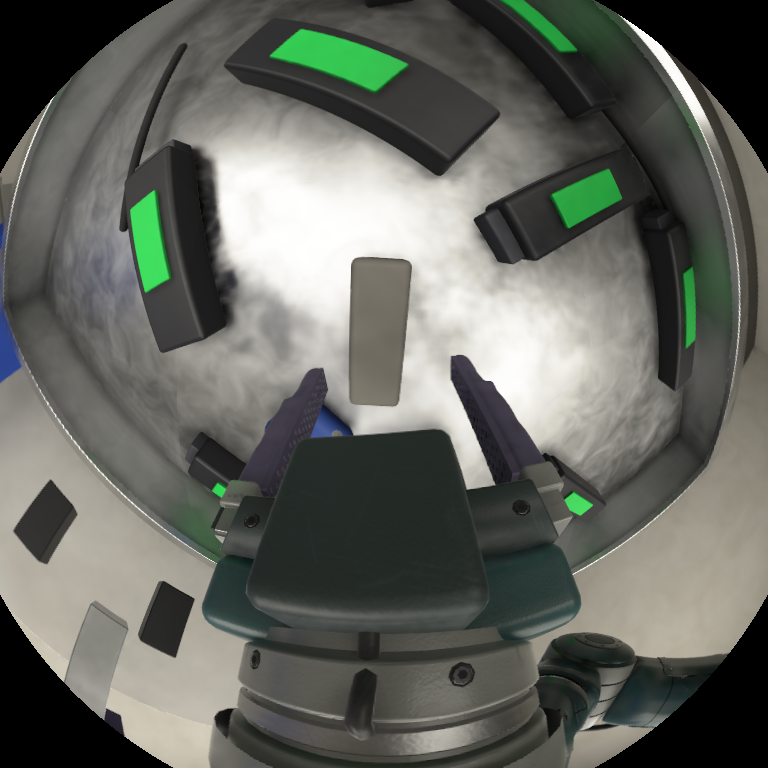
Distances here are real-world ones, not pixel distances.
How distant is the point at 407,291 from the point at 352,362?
0.261 ft

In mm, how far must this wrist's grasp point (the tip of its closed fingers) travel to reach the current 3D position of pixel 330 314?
121

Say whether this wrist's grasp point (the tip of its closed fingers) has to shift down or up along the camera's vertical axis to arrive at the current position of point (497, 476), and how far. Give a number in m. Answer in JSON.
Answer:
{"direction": "down", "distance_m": 0.042}

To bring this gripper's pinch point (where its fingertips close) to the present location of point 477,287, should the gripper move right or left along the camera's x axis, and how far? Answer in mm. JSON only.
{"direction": "right", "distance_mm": 90}

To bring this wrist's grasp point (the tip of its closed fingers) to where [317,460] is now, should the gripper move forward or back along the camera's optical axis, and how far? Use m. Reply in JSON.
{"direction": "back", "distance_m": 0.123}

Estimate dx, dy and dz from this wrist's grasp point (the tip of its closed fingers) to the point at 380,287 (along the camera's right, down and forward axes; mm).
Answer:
(-5, -71, 36)

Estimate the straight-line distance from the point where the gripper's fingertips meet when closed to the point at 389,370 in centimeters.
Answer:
7.1

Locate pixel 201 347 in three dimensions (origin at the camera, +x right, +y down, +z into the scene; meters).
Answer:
(-0.226, -0.045, 0.270)

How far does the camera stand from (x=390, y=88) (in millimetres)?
112

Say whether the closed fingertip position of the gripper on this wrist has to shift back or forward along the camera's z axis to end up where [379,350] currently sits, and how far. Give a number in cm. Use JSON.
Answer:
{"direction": "forward", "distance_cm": 6.2}

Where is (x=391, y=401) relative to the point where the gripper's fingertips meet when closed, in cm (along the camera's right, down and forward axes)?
(0.5, 2.4, 8.7)

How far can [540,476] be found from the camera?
0.069 meters

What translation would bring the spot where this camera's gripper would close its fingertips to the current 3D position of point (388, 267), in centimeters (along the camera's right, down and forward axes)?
(0.1, -8.6, 2.8)

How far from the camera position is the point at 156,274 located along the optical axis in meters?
0.174

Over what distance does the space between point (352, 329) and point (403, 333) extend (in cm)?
4.4

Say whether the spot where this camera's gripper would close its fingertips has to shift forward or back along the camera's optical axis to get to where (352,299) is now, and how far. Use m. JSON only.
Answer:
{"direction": "forward", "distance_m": 0.042}

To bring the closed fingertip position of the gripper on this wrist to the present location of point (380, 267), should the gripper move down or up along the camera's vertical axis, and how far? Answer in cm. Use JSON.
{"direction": "up", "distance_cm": 8.6}

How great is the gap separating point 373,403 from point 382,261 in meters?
0.132

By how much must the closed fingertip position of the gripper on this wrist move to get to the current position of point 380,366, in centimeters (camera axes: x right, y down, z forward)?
(-0.5, -0.9, 6.9)

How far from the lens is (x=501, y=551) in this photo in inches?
1.72
